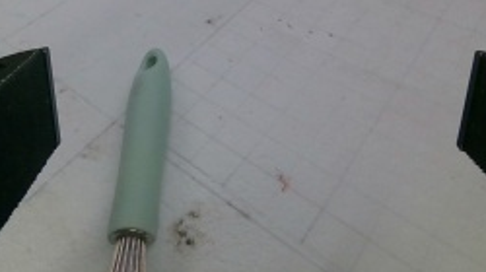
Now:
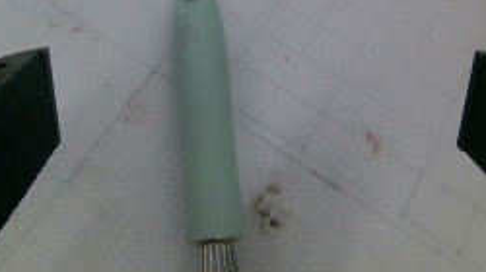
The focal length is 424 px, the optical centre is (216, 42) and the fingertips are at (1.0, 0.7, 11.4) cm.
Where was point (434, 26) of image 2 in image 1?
[345, 97]
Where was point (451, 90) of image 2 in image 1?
[354, 145]
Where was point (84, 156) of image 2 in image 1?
[45, 182]
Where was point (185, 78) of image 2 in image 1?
[132, 120]
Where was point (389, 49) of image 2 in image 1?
[306, 113]
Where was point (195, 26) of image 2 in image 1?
[146, 82]
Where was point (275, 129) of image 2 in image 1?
[202, 168]
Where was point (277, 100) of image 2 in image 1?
[208, 147]
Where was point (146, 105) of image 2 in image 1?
[103, 146]
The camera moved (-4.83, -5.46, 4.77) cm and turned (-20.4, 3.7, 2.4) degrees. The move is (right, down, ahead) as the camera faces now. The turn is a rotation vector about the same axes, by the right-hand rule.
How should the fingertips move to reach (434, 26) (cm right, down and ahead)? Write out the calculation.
Match in image 1: (345, 97)
Lens distortion: small
Without the rotation = (345, 97) rotated by (20.4, -3.7, -2.4) degrees = (317, -61)
Shift in x = 317 − 434 = -117 px
Pixels from centre = 317 − 216 = 101 px
Depth = (focal length × move right − pixels from centre × move ahead) / shift = (424 × (-4.83) − 101 × 4.77) / (-117) = (-2047.92 − 481.77) / (-117) = -2529.69 / (-117) = 21.6 cm
Right of the camera = (x − centre x) × depth / focal length = (434 − 216) × 21.6 / 424 = 11.1 cm
Down from the camera = (y − centre y) × depth / focal length = (26 − 42) × 21.6 / 424 = -0.8 cm
From the fingertips = (right, down, depth) − fingertips = (11.1, -0.8, 21.6) − (1.0, 0.7, 11.4) = (10.1, -1.5, 10.2) cm
Is that point where the fingertips would close? no
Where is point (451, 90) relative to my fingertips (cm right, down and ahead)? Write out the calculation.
Match in image 1: (354, 145)
Lens distortion: small
Without the rotation = (354, 145) rotated by (20.4, -3.7, -2.4) degrees = (323, -14)
Shift in x = 323 − 451 = -128 px
Pixels from centre = 323 − 216 = 107 px
Depth = (focal length × move right − pixels from centre × move ahead) / shift = (424 × (-4.83) − 107 × 4.77) / (-128) = (-2047.92 − 510.39) / (-128) = -2558.31 / (-128) = 20.0 cm
Right of the camera = (x − centre x) × depth / focal length = (451 − 216) × 20.0 / 424 = 11.1 cm
Down from the camera = (y − centre y) × depth / focal length = (90 − 42) × 20.0 / 424 = 2.3 cm
From the fingertips = (right, down, depth) − fingertips = (11.1, 2.3, 20.0) − (1.0, 0.7, 11.4) = (10.1, 1.6, 8.6) cm
Is that point where the fingertips would close? no
